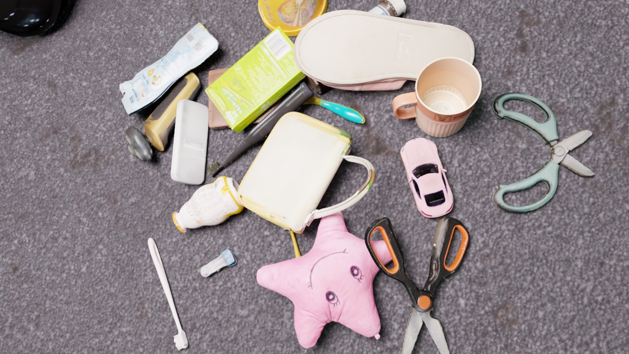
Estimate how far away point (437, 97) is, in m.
0.603
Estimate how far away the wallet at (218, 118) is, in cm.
74.1
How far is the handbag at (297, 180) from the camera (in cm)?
65.3
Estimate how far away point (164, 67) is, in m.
0.744
